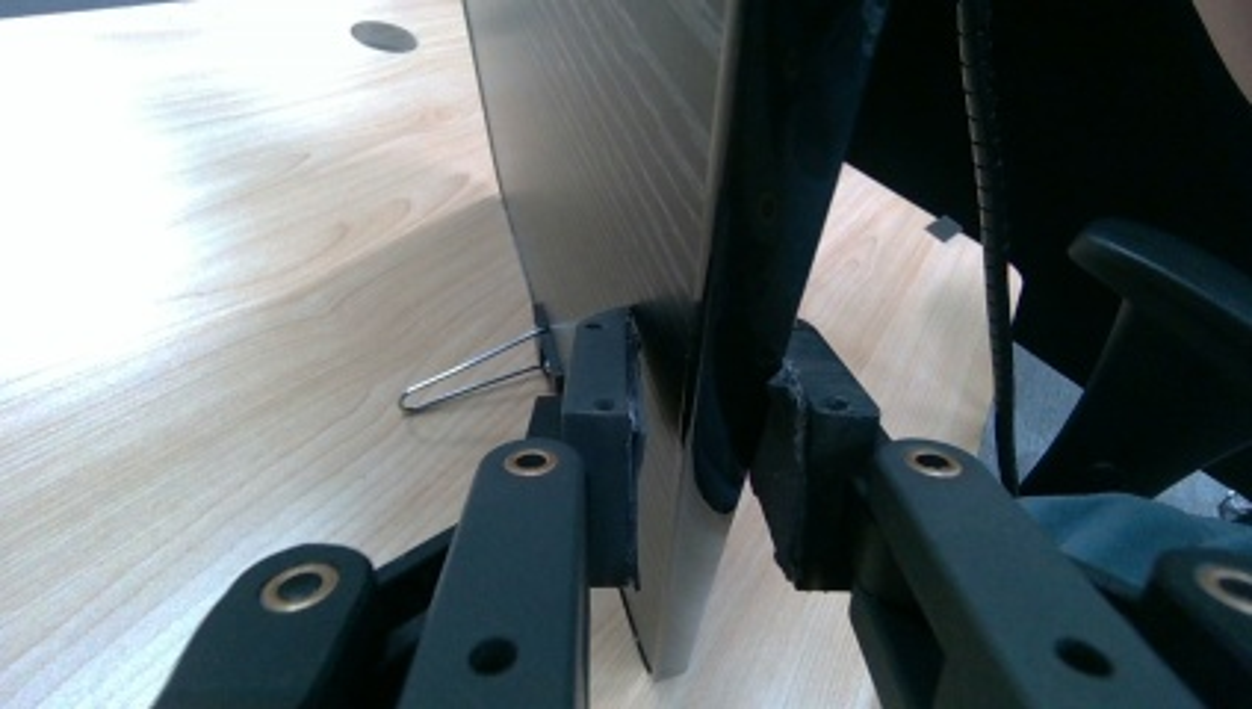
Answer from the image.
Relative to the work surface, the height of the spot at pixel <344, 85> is 0.0 centimetres.
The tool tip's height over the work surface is 16.2 centimetres.
